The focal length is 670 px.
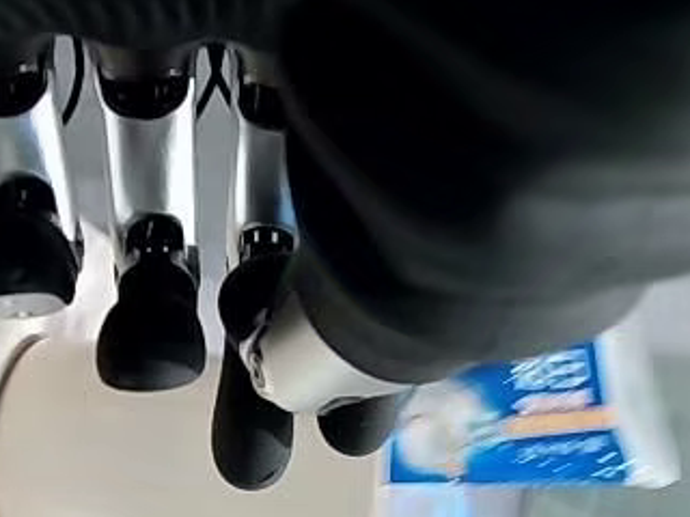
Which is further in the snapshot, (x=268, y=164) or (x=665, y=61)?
(x=268, y=164)

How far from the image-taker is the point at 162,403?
206 mm

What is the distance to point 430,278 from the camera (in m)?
0.066

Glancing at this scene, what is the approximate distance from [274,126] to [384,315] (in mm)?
76

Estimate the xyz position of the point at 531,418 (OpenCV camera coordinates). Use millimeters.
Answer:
(63, 55, 233)

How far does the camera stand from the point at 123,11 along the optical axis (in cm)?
7.7

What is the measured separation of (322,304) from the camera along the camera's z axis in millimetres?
79

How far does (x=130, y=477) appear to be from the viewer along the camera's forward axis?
19.8 cm

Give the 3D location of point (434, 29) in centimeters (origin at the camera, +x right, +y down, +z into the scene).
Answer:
(0.6, -1.6, 5.4)

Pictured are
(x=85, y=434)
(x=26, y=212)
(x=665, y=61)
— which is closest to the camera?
(x=665, y=61)

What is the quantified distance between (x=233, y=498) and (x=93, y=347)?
73 millimetres

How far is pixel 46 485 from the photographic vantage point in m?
0.197

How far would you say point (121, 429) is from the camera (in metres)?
0.202

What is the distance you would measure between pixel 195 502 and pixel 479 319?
0.515ft

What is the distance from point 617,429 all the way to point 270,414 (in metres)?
0.155

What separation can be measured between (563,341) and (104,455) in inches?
6.61

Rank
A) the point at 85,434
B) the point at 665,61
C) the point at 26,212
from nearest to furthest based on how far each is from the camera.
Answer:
1. the point at 665,61
2. the point at 26,212
3. the point at 85,434

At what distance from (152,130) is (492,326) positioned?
101 millimetres

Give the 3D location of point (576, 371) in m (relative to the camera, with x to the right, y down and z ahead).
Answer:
(0.078, 0.040, 0.239)

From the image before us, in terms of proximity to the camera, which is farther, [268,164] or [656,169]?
[268,164]

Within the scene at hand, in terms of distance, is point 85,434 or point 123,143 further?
point 85,434

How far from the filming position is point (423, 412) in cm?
22.8

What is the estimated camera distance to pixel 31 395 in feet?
0.675
